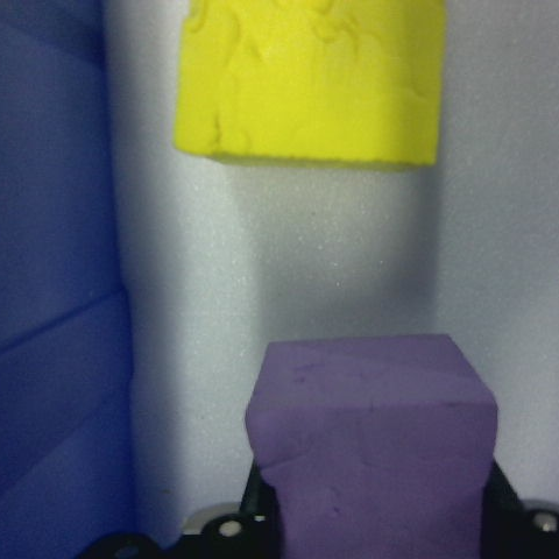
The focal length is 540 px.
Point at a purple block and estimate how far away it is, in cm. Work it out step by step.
Position in the image: (373, 430)
Endpoints: (253, 447), (493, 447)
Size in the image = 493 − 253 = 240 px
Real size ≈ 5.6 cm
Depth = focal length × real size ÷ size in the image = 540 × 5.6 ÷ 240 = 12.6 cm
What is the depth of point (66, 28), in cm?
15.4
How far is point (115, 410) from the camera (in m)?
0.182
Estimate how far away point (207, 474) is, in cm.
19.6
